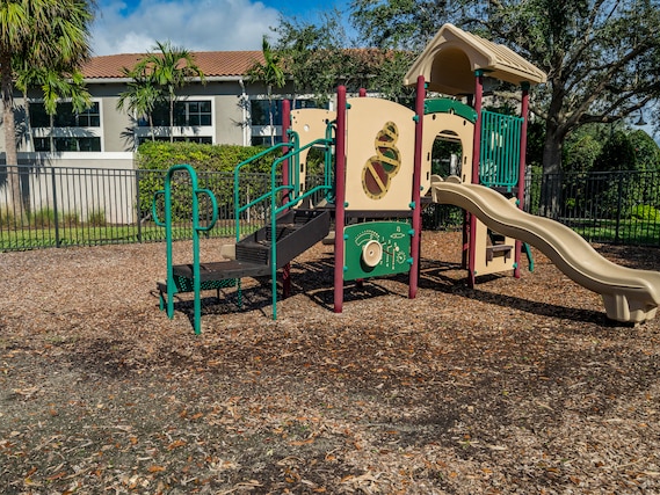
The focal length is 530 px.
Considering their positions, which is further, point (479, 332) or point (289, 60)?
point (289, 60)

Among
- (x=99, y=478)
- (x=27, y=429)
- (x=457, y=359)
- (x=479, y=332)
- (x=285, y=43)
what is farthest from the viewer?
(x=285, y=43)

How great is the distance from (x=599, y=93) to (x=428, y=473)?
16.0 meters

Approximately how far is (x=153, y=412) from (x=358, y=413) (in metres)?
1.28

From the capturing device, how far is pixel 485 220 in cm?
654

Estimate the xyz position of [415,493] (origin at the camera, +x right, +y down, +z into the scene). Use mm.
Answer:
(391, 1121, 2406)

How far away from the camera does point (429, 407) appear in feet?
11.1

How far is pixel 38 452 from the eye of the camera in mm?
2752

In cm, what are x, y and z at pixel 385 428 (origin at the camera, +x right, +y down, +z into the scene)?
(32, 105, 307)

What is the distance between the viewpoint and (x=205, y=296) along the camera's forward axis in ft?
22.6

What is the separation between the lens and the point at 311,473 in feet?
8.44

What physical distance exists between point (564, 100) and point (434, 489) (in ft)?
59.2

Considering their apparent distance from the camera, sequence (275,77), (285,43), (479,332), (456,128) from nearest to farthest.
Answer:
(479,332) < (456,128) < (285,43) < (275,77)

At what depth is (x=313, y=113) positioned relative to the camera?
6.74m

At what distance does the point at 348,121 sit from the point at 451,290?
2.99 m

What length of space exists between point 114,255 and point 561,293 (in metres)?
8.14

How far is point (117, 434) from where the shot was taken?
9.73 feet

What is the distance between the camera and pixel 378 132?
608 cm

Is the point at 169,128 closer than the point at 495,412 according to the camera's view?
No

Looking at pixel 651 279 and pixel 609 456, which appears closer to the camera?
pixel 609 456

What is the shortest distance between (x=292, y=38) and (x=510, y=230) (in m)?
13.8

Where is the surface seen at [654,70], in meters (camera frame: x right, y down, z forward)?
(8.38, -4.58, 13.70)

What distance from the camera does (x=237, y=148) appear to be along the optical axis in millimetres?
19343
